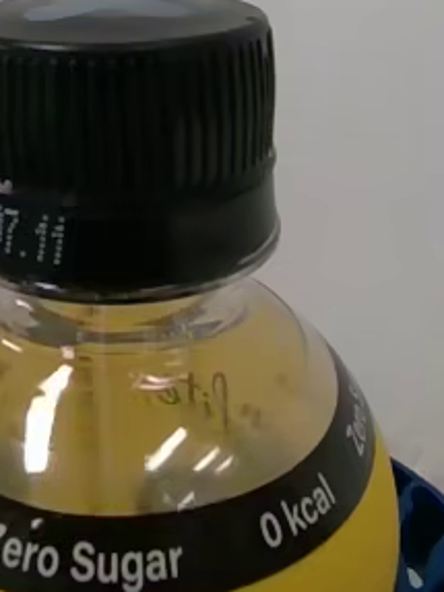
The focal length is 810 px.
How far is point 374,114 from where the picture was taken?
1.252 ft

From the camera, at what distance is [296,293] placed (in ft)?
1.392

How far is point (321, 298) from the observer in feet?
1.384

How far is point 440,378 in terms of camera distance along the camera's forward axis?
1.380 feet

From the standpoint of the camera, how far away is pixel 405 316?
0.413 metres

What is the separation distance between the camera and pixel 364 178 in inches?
15.47

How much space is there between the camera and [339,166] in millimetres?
394
